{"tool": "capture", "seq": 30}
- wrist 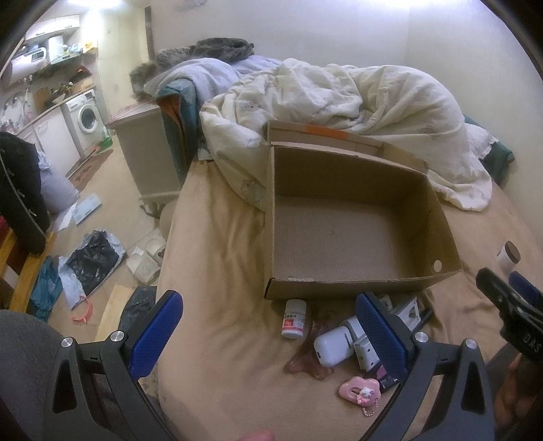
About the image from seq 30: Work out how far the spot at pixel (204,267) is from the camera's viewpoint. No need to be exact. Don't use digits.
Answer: thirty centimetres
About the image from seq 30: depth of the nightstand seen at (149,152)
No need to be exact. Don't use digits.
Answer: seventy-three centimetres
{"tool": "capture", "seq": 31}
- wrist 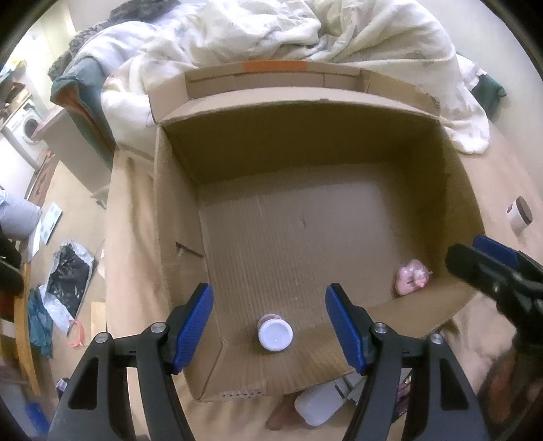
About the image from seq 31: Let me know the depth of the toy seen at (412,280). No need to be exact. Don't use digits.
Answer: nineteen centimetres
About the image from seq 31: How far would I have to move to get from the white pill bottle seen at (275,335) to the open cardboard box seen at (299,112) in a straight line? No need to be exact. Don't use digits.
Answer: seventeen centimetres
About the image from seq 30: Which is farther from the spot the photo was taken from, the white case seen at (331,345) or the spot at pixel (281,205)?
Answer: the spot at pixel (281,205)
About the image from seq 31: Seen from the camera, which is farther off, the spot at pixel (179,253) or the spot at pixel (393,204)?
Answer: the spot at pixel (393,204)
